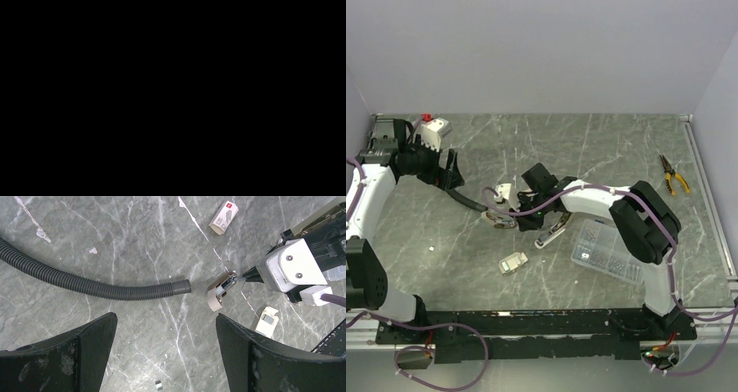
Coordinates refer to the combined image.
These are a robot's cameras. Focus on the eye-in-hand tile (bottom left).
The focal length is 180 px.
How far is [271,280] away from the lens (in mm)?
188

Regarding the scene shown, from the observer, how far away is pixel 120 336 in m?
0.31

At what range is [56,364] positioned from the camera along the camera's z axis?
0.239 ft

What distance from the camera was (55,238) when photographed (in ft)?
0.92

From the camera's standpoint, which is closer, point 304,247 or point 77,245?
point 304,247

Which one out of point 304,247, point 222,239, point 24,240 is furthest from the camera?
point 222,239

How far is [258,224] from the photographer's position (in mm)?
356

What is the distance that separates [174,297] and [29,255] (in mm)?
243

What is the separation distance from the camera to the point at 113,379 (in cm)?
30.6

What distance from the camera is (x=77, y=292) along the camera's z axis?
11.42 inches

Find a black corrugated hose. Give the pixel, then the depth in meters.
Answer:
[93,283], 0.276 meters

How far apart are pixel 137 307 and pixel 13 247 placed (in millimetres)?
202

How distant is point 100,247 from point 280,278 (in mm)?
266

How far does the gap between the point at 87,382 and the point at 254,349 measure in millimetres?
91

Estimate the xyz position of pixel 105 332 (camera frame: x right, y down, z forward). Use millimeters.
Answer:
(-48, 27, 126)

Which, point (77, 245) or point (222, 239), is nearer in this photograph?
point (77, 245)

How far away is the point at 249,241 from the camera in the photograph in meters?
0.35

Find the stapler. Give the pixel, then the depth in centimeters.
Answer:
(220,289), 32.3 centimeters

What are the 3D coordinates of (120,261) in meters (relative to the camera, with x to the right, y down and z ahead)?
(-0.089, -0.058, 0.302)
